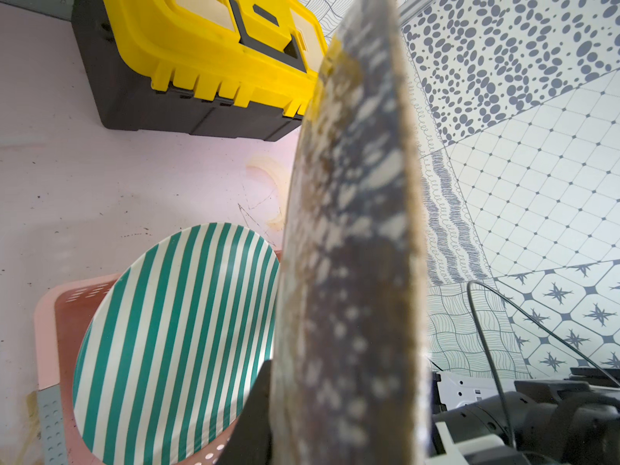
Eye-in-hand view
The distance from the striped plate at [179, 334] to the spot at pixel [513, 80] is 80 cm.
The distance between the lens and the spot at pixel [111, 303] is 21 cm.
The spot at pixel [24, 448] and the spot at pixel [283, 48] differ in depth, and the closer of them is the spot at pixel [24, 448].
The camera sees the striped plate at [179, 334] at a depth of 26 cm.
In terms of distance to the camera, between the spot at pixel [109, 210] and the spot at pixel [486, 189] the larger belongs to the spot at pixel [486, 189].
Measured point to point, the spot at pixel [24, 448] and the spot at pixel [283, 48] are 49 cm apart.
Of the spot at pixel [513, 80] and the spot at pixel [451, 297], the one with the larger depth is the spot at pixel [451, 297].
